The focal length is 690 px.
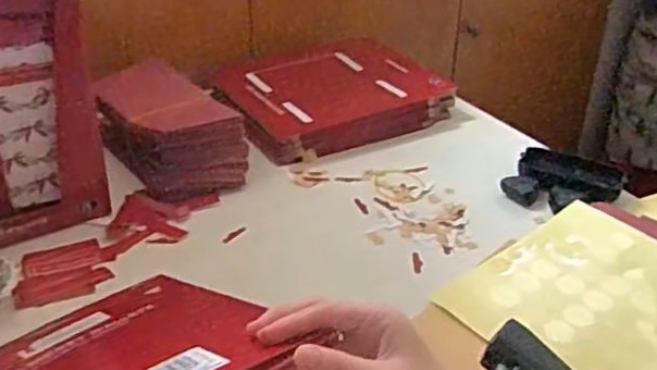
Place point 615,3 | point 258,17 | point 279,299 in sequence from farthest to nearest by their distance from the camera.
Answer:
point 615,3, point 258,17, point 279,299

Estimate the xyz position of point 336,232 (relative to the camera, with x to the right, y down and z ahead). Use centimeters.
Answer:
(0.8, 4.6, 66.7)

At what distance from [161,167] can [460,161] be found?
33.2 cm

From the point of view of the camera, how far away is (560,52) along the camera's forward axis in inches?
60.02

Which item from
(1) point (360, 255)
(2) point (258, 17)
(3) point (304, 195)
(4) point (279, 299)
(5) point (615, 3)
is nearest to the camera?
(4) point (279, 299)

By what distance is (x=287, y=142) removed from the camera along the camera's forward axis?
0.782m

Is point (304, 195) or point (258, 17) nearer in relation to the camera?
point (304, 195)

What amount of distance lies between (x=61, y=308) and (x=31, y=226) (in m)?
0.120

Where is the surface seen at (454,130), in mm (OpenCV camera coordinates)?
(157, -68, 855)

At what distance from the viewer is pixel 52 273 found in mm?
596

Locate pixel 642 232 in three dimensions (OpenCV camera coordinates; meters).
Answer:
(0.304, 0.046, 0.651)

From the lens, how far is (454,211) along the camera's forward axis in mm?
699

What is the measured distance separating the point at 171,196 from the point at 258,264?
13.2 cm

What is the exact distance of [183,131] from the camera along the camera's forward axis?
69.0cm

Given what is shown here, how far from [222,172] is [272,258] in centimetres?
12.8

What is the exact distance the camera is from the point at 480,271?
0.619m

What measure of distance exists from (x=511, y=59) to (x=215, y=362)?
1324mm

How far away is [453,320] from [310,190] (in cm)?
23.7

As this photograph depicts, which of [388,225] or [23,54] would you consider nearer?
[23,54]

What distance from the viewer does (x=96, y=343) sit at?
1.533 feet

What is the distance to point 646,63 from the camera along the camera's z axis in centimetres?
143.9

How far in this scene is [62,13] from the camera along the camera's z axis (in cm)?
58.0

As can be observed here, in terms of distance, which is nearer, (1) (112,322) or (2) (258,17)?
(1) (112,322)
